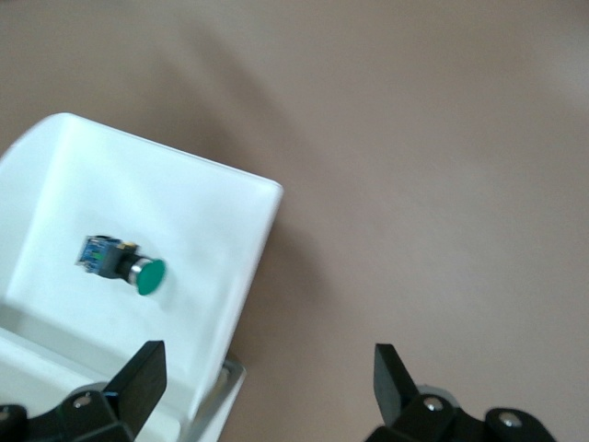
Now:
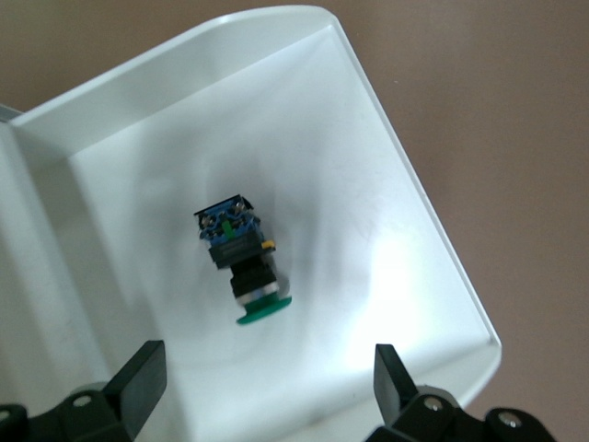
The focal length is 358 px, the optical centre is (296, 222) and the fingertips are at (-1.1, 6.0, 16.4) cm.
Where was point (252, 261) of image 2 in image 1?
[122, 260]
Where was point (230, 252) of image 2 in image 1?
[108, 265]
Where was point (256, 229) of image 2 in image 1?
[112, 244]
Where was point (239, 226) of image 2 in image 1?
[103, 249]
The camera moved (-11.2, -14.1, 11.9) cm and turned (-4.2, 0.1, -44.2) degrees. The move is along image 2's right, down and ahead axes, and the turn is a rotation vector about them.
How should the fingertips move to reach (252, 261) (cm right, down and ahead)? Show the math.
Match in image 1: (122, 260)
Lens distortion: small
Without the rotation = (122, 260) rotated by (4.2, -0.1, 44.2) degrees = (152, 103)
Disparity in y = 103 - 261 = -158 px
Pixels from centre = 103 - 222 = -119 px
Depth = (focal length * move down - pixels from centre * move ahead) / disparity = (358 * (-14.1) - (-119) * 11.9) / (-158) = (-5047.8 - (-1416.1)) / (-158) = -3631.7 / (-158) = 23.0 cm
Right of the camera = (x - centre x) * depth / focal length = (252 - 296) * 23.0 / 358 = -2.8 cm
Down from the camera = (y - centre y) * depth / focal length = (261 - 222) * 23.0 / 358 = 2.5 cm
From the fingertips = (right, down, depth) - fingertips = (-2.8, 2.5, 23.0) - (-1.1, 6.0, 16.4) = (-1.7, -3.5, 6.6) cm
Would closing now pinch that exact spot? no
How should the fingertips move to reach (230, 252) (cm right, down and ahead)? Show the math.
Match in image 1: (108, 265)
Lens distortion: small
Without the rotation = (108, 265) rotated by (4.2, -0.1, 44.2) degrees = (139, 97)
Disparity in y = 97 - 252 = -155 px
Pixels from centre = 97 - 222 = -125 px
Depth = (focal length * move down - pixels from centre * move ahead) / disparity = (358 * (-14.1) - (-125) * 11.9) / (-155) = (-5047.8 - (-1487.5)) / (-155) = -3560.3 / (-155) = 23.0 cm
Right of the camera = (x - centre x) * depth / focal length = (230 - 296) * 23.0 / 358 = -4.2 cm
Down from the camera = (y - centre y) * depth / focal length = (252 - 222) * 23.0 / 358 = 1.9 cm
From the fingertips = (right, down, depth) - fingertips = (-4.2, 1.9, 23.0) - (-1.1, 6.0, 16.4) = (-3.1, -4.1, 6.6) cm
Would closing now pinch that exact spot? no
